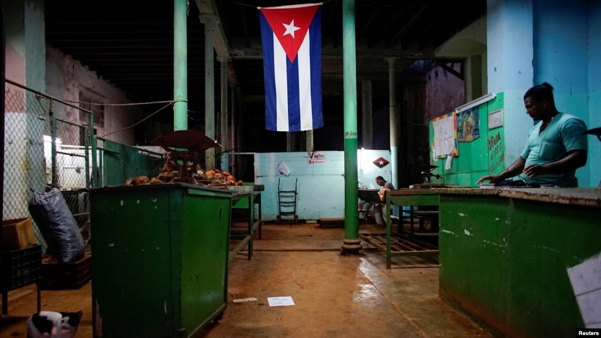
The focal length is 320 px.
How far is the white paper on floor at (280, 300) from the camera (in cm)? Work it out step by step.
Opposite edges: (267, 302), (293, 300)
Actual size ≈ 26.5 cm
Size in the image = sqrt((293 - 267)^2 + (302 - 300)^2) = 26 px
Depth = focal length * actual size / size in the image = 320 * 26.5 / 26 = 326.2 cm
